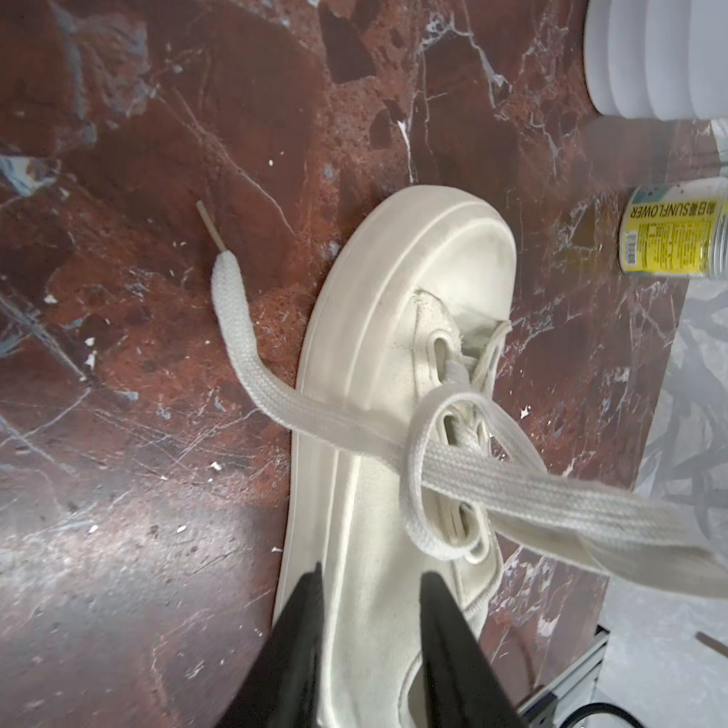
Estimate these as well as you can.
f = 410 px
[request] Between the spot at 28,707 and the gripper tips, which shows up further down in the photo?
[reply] The spot at 28,707.
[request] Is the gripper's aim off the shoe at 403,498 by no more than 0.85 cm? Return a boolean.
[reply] False
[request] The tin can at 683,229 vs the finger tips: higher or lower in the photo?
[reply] Higher.
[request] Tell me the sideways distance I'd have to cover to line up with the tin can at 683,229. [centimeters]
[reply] 28.0 cm to the right.
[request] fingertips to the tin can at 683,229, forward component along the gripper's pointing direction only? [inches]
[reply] 12.1 in.
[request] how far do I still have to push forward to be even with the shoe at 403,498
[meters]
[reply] 0.045 m.
